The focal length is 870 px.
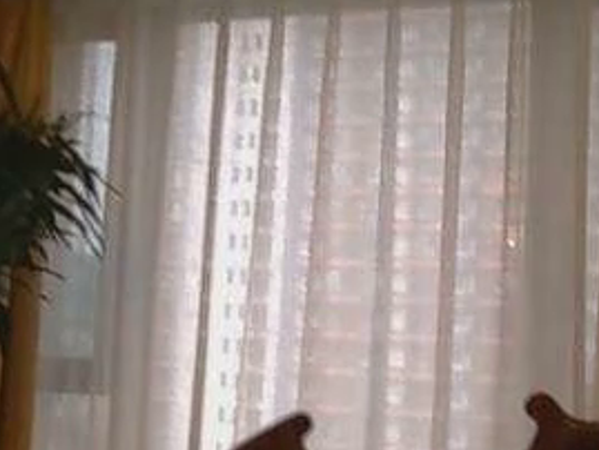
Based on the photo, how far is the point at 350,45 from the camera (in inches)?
109.53

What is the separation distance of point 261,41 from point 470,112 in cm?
73.0

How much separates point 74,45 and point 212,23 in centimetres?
51.7

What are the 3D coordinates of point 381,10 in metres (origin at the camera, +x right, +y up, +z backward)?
(0.258, 0.661, -2.772)

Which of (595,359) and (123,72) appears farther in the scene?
(123,72)

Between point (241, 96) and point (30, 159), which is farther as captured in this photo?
point (241, 96)

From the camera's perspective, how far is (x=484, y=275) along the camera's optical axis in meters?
2.51

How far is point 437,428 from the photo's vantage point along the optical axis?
246.2 cm

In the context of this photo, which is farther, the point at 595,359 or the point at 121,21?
the point at 121,21

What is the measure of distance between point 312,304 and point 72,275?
2.812ft

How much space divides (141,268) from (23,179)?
0.71 metres

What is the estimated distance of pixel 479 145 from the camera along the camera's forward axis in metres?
2.59

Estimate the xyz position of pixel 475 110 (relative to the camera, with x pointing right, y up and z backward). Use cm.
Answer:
(52.4, 33.7, -261.5)

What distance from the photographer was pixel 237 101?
2873 mm

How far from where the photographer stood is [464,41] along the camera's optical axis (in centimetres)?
266.9

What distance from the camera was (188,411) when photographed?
2712 millimetres

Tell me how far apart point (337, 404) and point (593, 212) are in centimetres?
92.7

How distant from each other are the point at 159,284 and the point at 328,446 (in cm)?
77.0

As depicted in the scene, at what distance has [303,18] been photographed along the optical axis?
9.353 feet

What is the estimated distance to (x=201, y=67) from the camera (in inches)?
115.71

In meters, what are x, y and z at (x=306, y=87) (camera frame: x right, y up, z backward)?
(0.024, 0.426, -2.802)
